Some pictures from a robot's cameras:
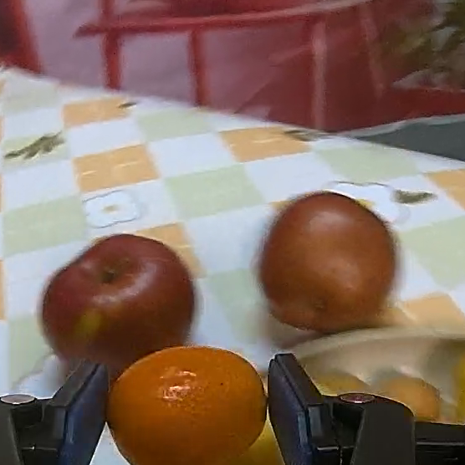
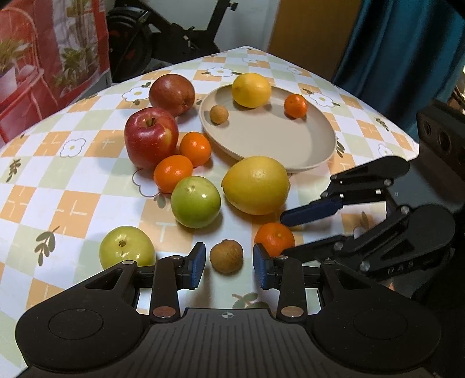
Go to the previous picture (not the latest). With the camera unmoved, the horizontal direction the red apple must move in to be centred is right.
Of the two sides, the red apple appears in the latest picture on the left.
